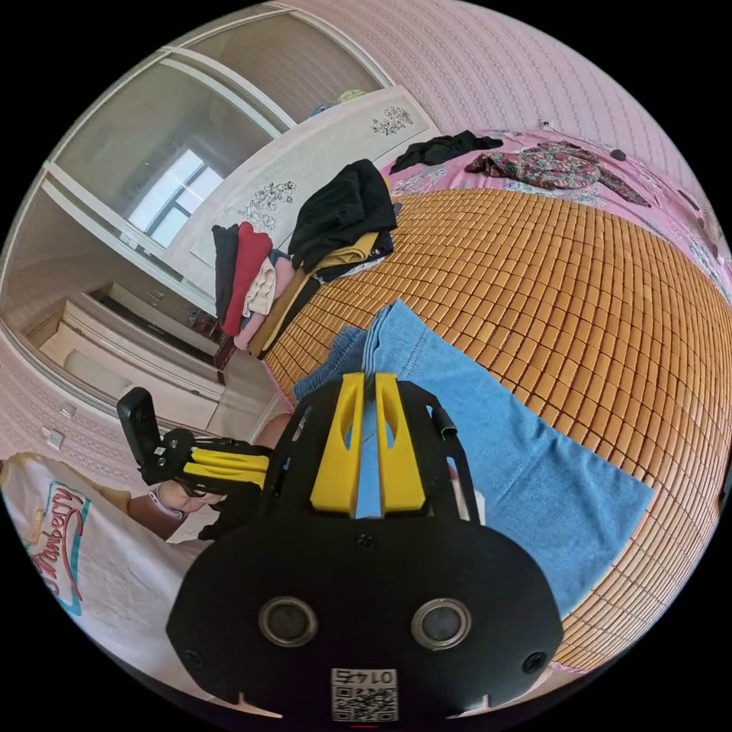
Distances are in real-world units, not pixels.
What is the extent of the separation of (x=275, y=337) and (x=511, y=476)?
685mm

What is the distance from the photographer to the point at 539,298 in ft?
0.885

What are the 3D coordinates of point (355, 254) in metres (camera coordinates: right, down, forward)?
(-0.028, -0.292, 0.480)

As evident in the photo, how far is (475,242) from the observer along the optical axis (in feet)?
1.251

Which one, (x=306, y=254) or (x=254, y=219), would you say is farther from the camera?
(x=254, y=219)

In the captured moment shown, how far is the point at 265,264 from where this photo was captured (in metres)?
0.522

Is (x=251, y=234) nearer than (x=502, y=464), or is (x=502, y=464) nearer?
(x=502, y=464)

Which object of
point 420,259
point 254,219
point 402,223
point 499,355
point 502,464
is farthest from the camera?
point 254,219

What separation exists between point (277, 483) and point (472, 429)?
24.4 centimetres

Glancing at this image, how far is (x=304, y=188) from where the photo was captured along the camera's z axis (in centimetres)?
76.0

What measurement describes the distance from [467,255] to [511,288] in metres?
0.130

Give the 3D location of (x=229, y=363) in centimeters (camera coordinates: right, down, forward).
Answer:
(-177.5, -12.5, 244.4)

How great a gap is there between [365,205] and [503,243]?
1.084ft

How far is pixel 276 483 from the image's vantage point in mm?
62

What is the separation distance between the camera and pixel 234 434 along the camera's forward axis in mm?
1756

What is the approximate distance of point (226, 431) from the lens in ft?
6.153

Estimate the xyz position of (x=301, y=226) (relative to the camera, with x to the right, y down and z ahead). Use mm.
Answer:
(-186, -414, 509)

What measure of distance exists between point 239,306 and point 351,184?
0.461 metres

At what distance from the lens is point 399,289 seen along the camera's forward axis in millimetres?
444

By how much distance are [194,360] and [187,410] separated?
2.081 feet

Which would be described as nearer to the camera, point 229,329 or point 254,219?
point 229,329

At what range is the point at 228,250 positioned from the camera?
45.8cm

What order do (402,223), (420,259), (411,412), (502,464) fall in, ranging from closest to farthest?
(411,412) < (502,464) < (420,259) < (402,223)
